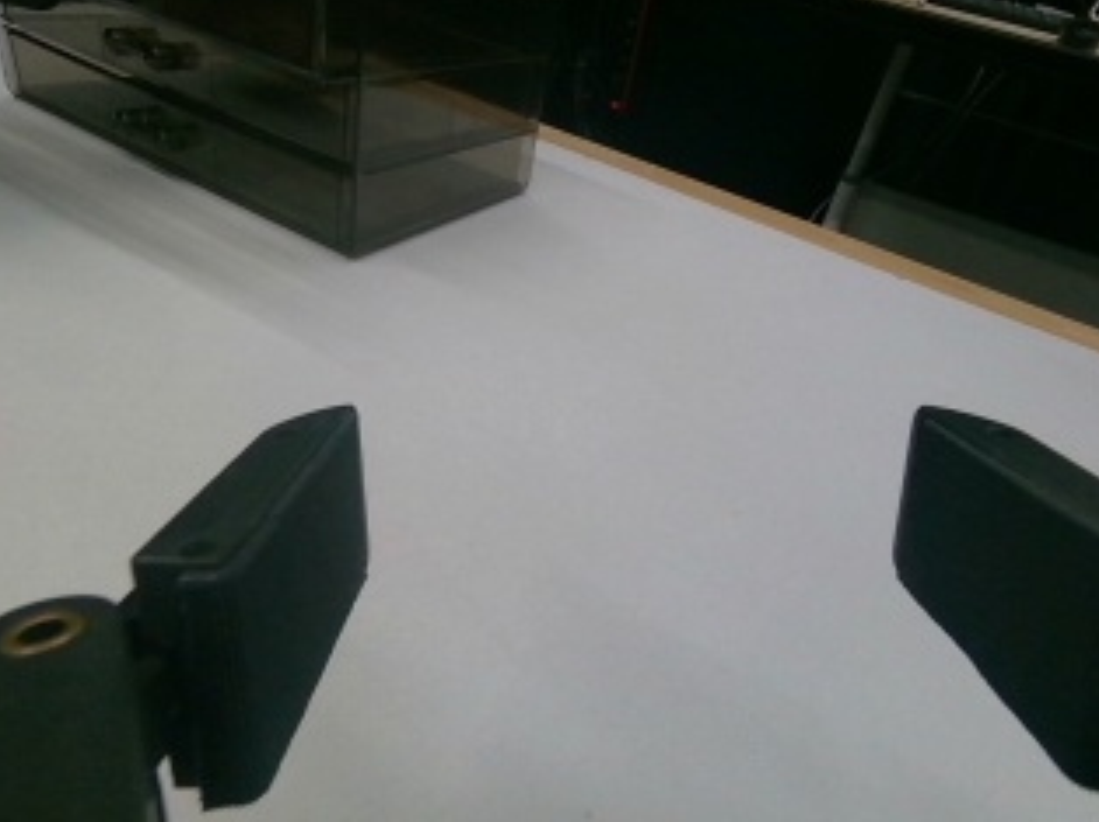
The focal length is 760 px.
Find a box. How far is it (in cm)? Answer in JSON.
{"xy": [337, 99], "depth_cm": 27.8}
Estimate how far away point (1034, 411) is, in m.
0.319
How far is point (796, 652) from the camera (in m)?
0.186
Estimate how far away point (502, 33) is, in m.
0.330
